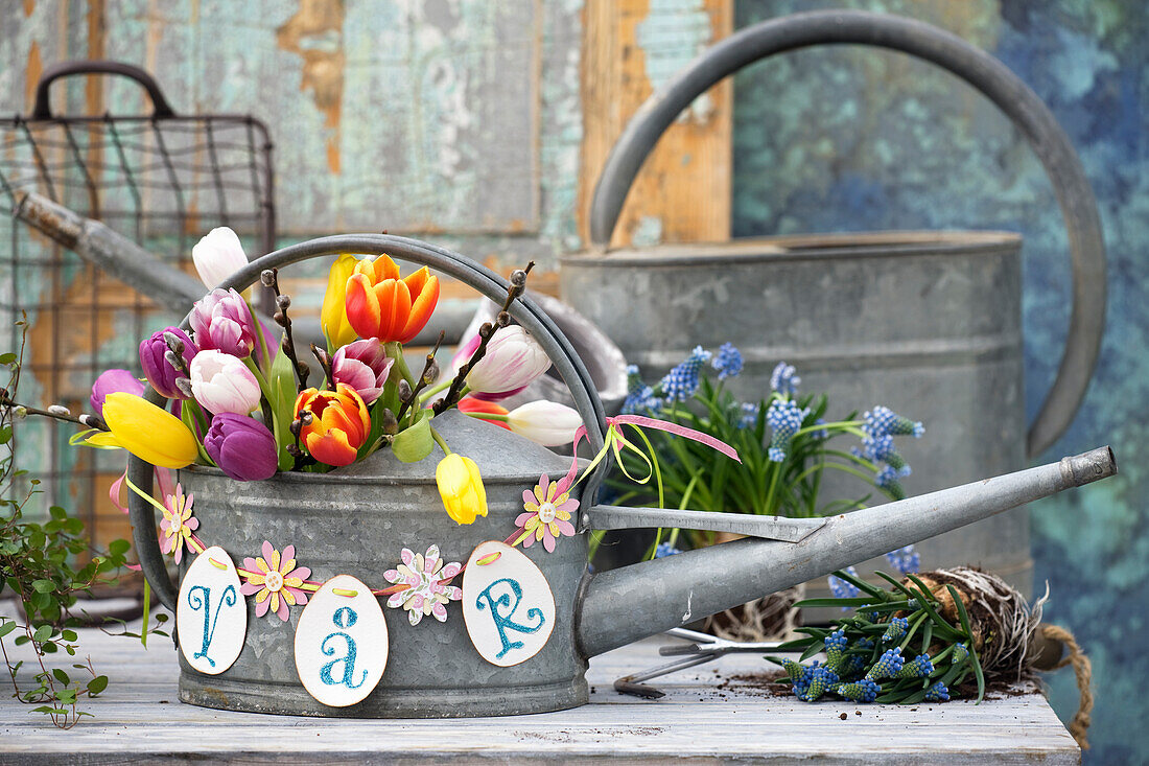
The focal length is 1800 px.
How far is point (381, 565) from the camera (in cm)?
99.2
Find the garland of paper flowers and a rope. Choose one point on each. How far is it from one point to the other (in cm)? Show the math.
Garland of paper flowers: pixel (402, 590), depth ≈ 98.8 cm
Rope: pixel (1081, 680), depth ≈ 114.8 cm
Gap in the image plane ≈ 42.5 cm
Depth gap = 114.8 - 98.8 = 16.0 cm
Total distance = sqrt(gap in the image plane^2 + depth gap^2) = sqrt(42.5^2 + 16.0^2) = 45.4 cm
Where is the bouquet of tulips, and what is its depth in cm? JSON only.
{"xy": [326, 408], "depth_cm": 96.0}
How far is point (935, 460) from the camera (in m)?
1.418
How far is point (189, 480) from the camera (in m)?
1.035
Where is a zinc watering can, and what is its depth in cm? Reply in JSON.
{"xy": [508, 469], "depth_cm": 100.3}
